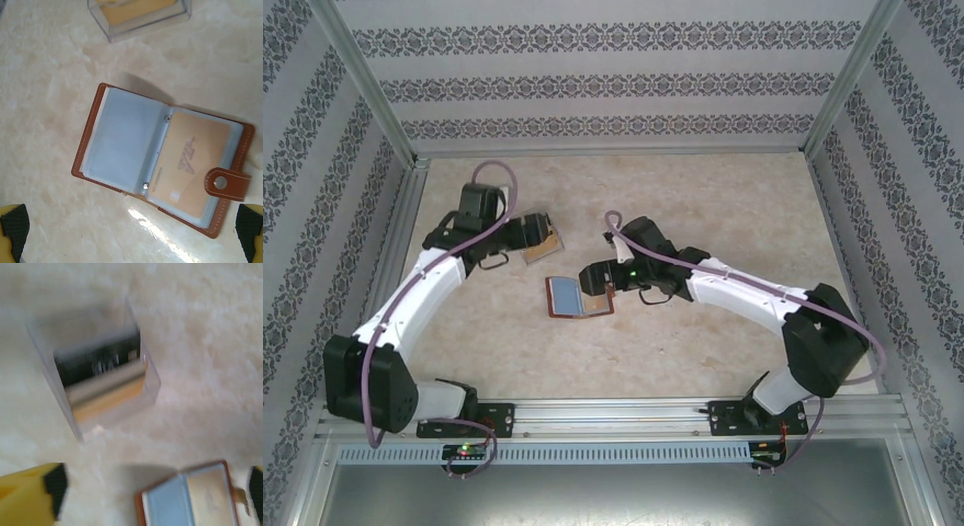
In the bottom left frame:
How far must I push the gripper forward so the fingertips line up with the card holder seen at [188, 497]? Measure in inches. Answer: Around 4.5 in
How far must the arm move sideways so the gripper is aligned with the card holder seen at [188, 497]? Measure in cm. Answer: Right by 3.9 cm
